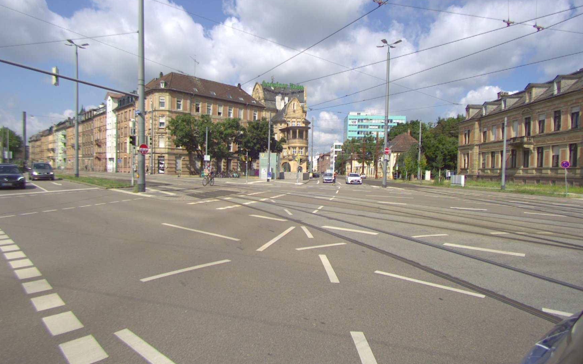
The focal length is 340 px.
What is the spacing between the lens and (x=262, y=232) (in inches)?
316

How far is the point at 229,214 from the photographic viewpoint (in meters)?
11.0

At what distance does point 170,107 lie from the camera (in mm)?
61251

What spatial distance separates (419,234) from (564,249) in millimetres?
2754

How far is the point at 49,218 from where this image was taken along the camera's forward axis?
31.9 ft

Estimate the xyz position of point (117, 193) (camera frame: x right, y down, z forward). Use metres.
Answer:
(-9.54, 0.61, 17.96)

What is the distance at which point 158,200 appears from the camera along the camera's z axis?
574 inches

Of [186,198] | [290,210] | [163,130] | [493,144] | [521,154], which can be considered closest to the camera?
[290,210]

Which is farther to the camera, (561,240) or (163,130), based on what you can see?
(163,130)

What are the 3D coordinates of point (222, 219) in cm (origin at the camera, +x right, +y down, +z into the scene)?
(-204, 107, 983)

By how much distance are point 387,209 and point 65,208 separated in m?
12.4

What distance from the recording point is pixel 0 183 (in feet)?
60.9

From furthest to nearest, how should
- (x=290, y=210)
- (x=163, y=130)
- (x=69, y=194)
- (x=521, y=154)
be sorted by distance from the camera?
(x=163, y=130)
(x=521, y=154)
(x=69, y=194)
(x=290, y=210)

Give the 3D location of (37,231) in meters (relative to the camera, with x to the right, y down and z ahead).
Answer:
(-6.10, 1.15, 7.79)

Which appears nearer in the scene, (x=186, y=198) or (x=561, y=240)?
(x=561, y=240)

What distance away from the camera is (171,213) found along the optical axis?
1083 centimetres

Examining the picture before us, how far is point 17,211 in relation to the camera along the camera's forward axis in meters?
11.0

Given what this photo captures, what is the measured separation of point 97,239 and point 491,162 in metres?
61.7

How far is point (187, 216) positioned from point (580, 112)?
47.0 m

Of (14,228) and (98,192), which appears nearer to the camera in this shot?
(14,228)

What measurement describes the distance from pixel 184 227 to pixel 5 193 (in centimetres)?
1494

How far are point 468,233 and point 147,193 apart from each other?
15093 millimetres

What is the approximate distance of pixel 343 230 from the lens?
8.78 m
